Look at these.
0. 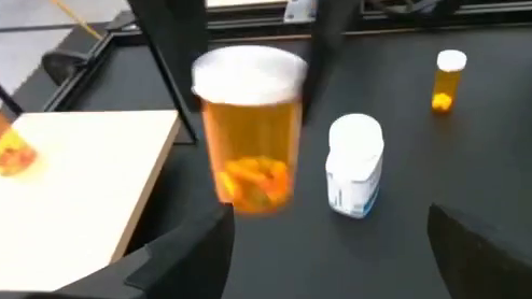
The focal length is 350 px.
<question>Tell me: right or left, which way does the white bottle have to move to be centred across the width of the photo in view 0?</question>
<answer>Left</answer>
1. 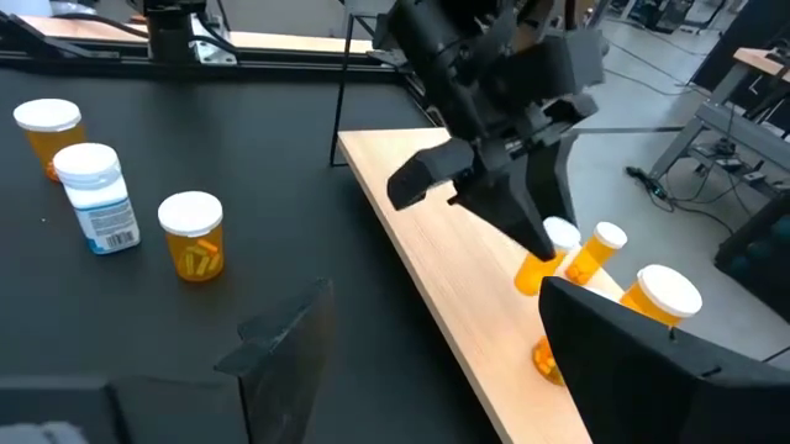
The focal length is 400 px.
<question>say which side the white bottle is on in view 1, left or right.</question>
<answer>Left</answer>
